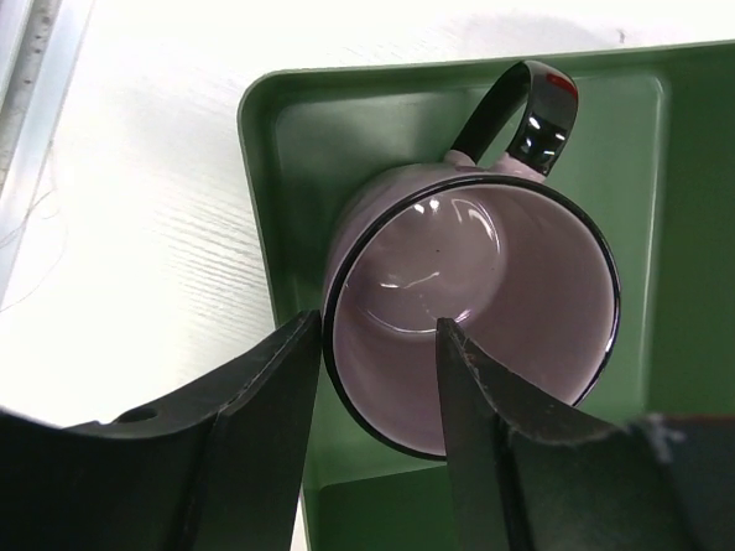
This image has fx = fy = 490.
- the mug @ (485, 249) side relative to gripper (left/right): Right.
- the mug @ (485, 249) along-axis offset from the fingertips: 4.5 cm.
